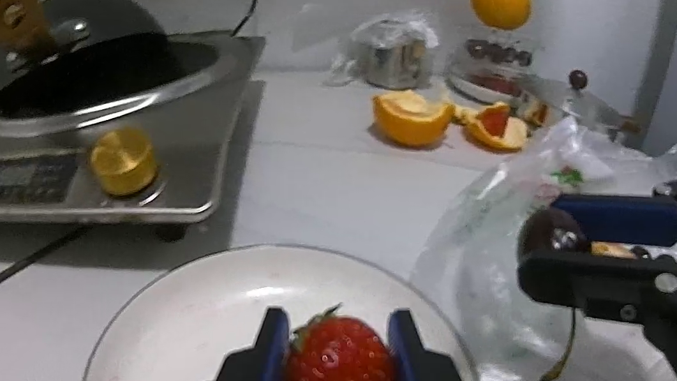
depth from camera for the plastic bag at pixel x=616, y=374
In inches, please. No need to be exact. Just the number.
8

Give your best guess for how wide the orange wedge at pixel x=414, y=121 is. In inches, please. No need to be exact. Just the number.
3

